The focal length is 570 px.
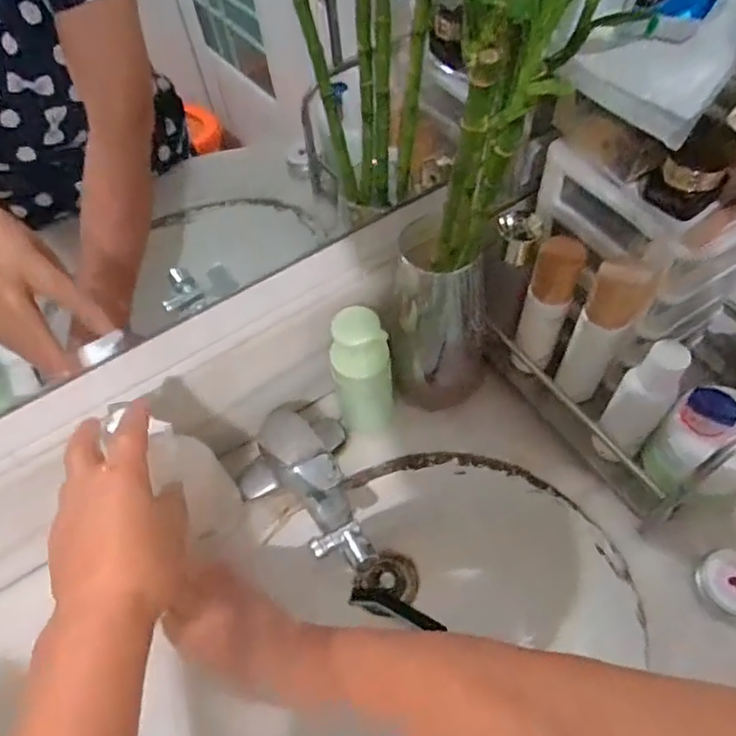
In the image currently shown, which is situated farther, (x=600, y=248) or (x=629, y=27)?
(x=600, y=248)

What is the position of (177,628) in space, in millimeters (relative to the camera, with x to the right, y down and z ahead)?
(-163, 223, 490)

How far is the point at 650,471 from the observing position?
502 millimetres

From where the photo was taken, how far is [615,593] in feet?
1.85

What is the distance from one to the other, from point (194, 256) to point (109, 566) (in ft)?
2.30

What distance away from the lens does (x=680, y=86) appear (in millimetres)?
342

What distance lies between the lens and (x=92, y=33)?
62.7 cm

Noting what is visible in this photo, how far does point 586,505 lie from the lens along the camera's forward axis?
1.885ft

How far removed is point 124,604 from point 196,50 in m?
1.99

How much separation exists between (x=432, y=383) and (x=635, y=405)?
200 mm

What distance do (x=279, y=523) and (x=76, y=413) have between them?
0.23 meters

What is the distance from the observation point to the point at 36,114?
70.9 centimetres

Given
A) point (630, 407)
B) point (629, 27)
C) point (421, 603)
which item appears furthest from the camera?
point (421, 603)

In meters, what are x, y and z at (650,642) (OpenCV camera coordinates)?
(0.257, 0.250, 0.522)

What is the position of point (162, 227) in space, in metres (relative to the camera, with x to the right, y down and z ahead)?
(-0.327, -0.223, 0.911)

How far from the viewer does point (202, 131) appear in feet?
6.47

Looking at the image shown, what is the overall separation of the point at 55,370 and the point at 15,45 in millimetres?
448

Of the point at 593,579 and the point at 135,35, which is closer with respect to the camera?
the point at 593,579

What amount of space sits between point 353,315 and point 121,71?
0.42 m

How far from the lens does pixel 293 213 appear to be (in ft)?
2.90

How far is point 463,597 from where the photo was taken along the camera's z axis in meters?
0.69

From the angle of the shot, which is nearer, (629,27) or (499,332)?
(629,27)

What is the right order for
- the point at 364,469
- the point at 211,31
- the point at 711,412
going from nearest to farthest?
the point at 711,412
the point at 364,469
the point at 211,31
